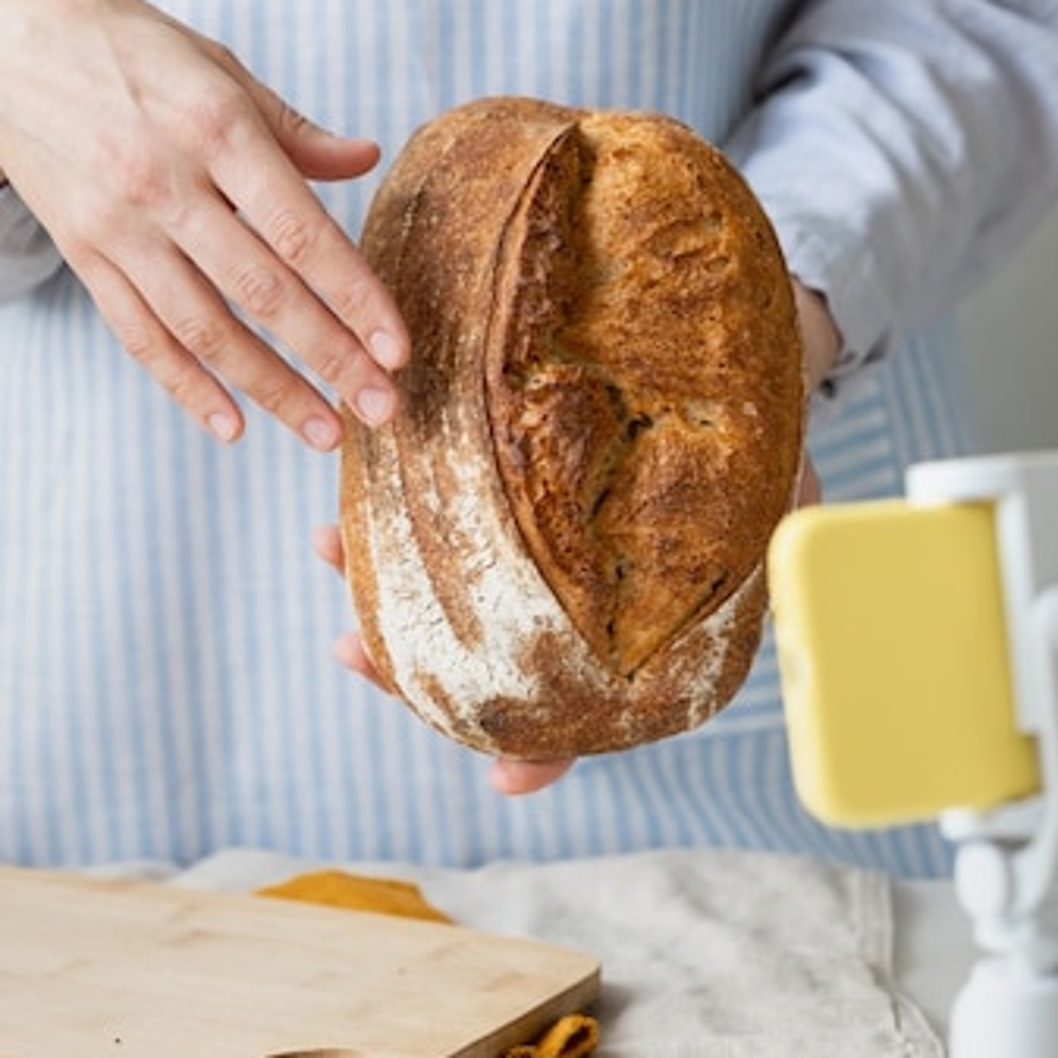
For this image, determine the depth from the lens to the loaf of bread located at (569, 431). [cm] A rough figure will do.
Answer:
124 centimetres
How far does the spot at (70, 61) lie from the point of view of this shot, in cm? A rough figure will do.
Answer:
128 centimetres
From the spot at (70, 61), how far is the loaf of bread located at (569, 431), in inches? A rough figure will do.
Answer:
8 inches
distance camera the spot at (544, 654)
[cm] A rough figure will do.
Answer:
127 centimetres
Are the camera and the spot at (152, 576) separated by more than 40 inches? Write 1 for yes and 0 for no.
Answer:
1
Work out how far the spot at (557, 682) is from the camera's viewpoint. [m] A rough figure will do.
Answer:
1.28 metres
